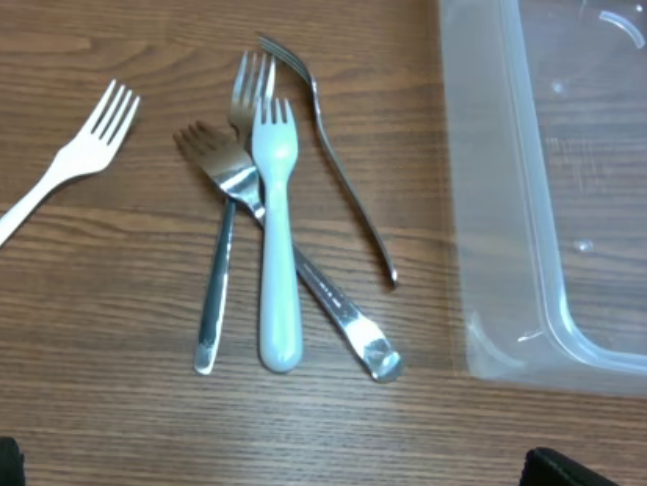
[request] What forward distance along the gripper's axis separates the fingertips from the white plastic fork near (274, 130)?
A: 33.6 centimetres B: 22.3 centimetres
[reply] B
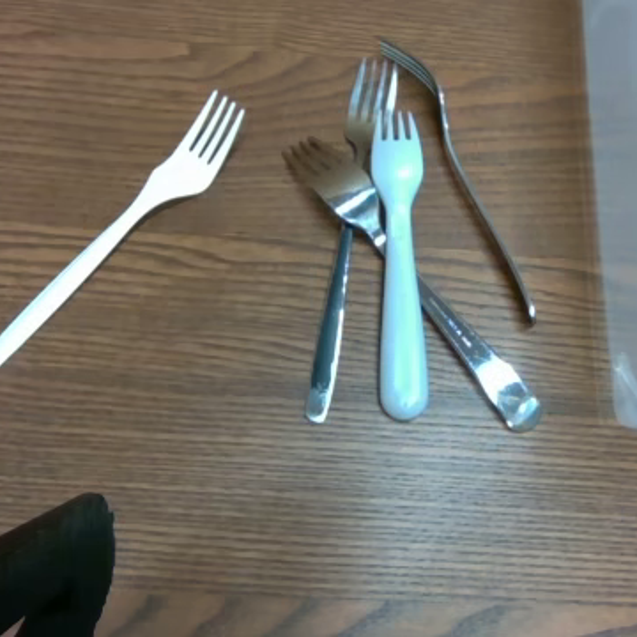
[request] What forward distance along the gripper's axis separates the fingertips from the white plastic fork near (397, 147)?
A: 14.0 centimetres B: 22.3 centimetres C: 56.7 centimetres D: 35.6 centimetres
[reply] B
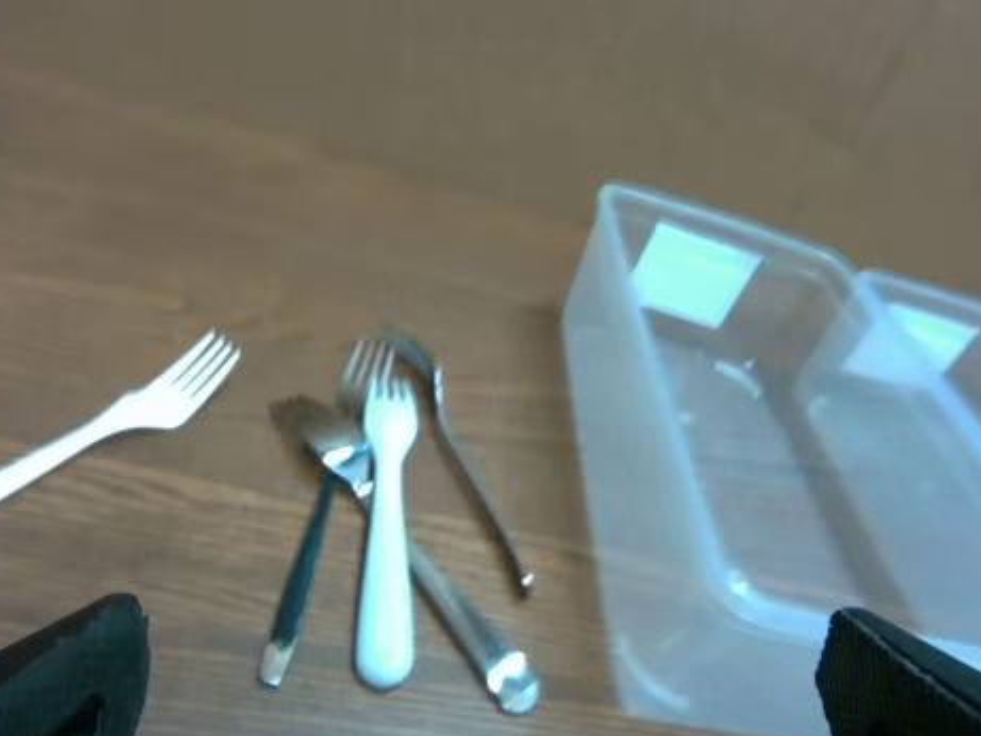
[request] What forward distance along the gripper's axis separates the fingertips from the white fork near (156, 407)?
A: 13.1 centimetres B: 21.2 centimetres
[reply] B
